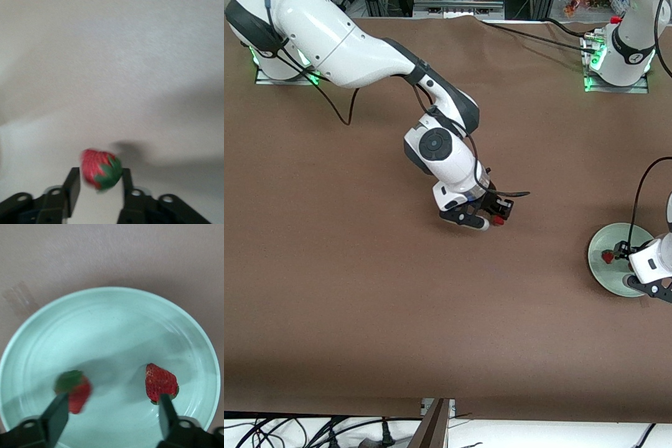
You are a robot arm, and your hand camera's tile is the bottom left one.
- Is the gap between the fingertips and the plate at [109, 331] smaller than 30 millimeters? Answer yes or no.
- No
